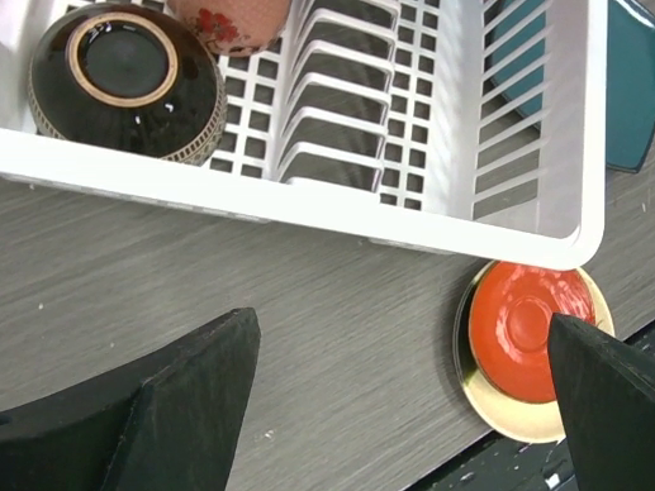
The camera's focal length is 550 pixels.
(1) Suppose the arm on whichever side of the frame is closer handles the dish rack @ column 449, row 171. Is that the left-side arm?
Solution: no
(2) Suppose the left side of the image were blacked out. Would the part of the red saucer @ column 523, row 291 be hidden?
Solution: no
